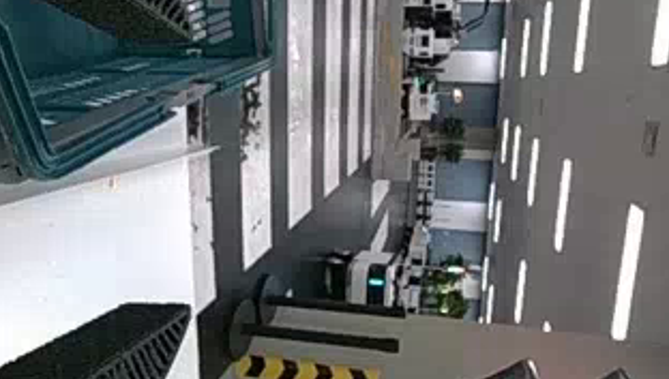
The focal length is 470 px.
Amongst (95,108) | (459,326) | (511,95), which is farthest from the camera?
(511,95)

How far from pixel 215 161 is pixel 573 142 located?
5035mm

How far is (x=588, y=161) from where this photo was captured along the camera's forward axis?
200.04 inches

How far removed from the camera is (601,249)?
4.499 metres

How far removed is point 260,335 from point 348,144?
286.6 centimetres

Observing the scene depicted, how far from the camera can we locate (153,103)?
0.285 m

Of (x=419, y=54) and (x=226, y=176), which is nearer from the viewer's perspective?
(x=226, y=176)

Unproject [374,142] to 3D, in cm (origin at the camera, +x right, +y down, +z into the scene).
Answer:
(58.3, -68.5, 669.8)

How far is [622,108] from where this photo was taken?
13.670ft

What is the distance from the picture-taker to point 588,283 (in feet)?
15.774

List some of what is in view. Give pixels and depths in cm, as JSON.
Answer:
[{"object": "crate", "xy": [69, 144], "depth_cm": 22.8}]

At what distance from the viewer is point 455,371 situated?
8.228 ft

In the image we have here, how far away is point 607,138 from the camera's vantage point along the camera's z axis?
450.5 cm

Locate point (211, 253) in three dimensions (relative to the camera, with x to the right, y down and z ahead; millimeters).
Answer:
(-578, 303, 2254)

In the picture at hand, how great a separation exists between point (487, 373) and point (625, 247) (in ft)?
7.220

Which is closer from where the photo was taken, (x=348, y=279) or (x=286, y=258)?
(x=286, y=258)

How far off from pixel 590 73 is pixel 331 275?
381.1cm

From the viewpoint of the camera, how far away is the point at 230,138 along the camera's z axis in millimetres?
2355
